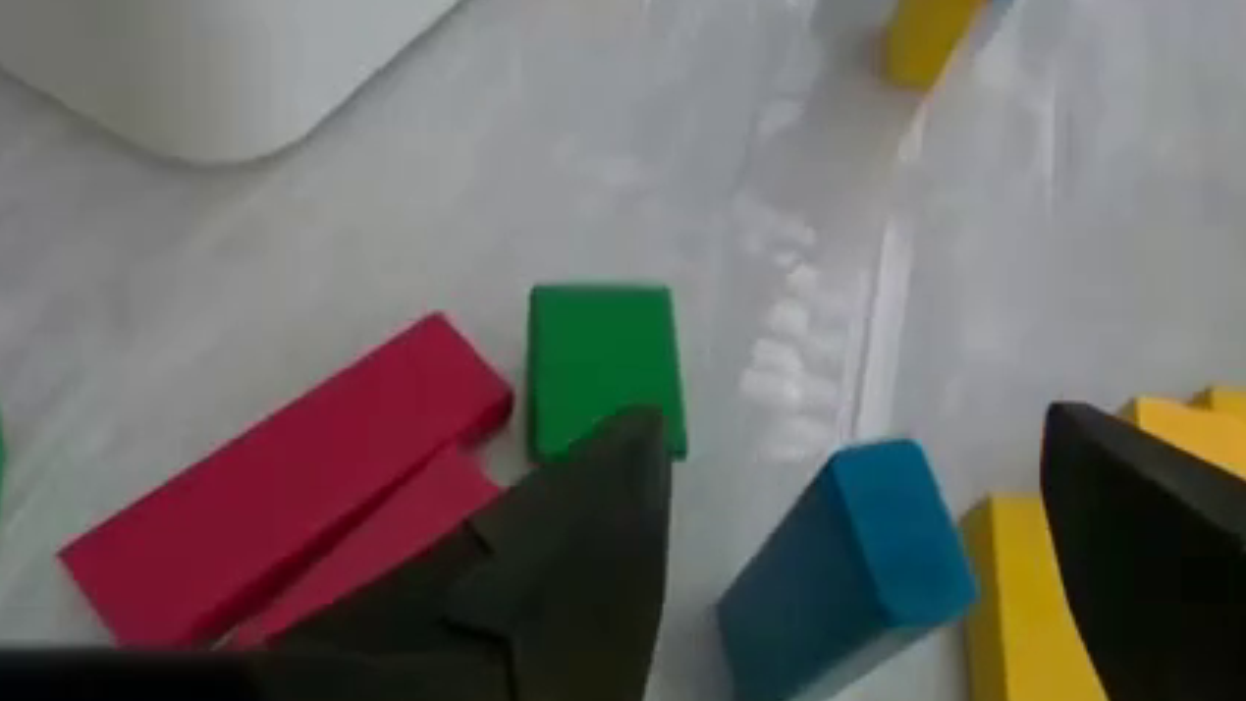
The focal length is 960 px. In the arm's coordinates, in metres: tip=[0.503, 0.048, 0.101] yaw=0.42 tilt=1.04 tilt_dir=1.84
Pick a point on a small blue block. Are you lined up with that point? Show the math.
Small blue block: pixel (846, 558)
Spot straight below the gripper: (679, 681)
Error right in the picture ≈ 0.009 m
Error up in the picture ≈ -0.002 m
Picture right, in the arm's axes = (cos(yaw), sin(yaw)) = (cos(0.42), sin(0.42)) = (0.913, 0.408)
Picture up, in the arm's axes = (-sin(yaw), cos(yaw)) = (-0.408, 0.913)
Move = error right × picture right + error up × picture up = 0.009 × (0.913, 0.408) + (-0.002) × (-0.408, 0.913) = (0.009, 0.002) m
Target = tip + move = (0.503, 0.048) + (0.009, 0.002) = (0.512, 0.050) m
Distance to move = √(0.009² + 0.002²) = 0.009 m
Lined up (within 0.02 m)? 0.009 < 0.02, so yes
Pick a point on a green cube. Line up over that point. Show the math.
Green cube: pixel (602, 363)
Spot straight below the gripper: (679, 681)
Error right in the picture ≈ -0.024 m
Error up in the picture ≈ 0.052 m
Picture right, in the arm's axes = (cos(yaw), sin(yaw)) = (cos(0.42), sin(0.42)) = (0.913, 0.408)
Picture up, in the arm's axes = (-sin(yaw), cos(yaw)) = (-0.408, 0.913)
Move = error right × picture right + error up × picture up = -0.024 × (0.913, 0.408) + 0.052 × (-0.408, 0.913) = (-0.043, 0.038) m
Target = tip + move = (0.503, 0.048) + (-0.043, 0.038) = (0.460, 0.086) m
Distance to move = √((-0.043)² + 0.038²) = 0.057 m
Lined up before moving (within 0.02 m)? 0.057 ≥ 0.02, so no
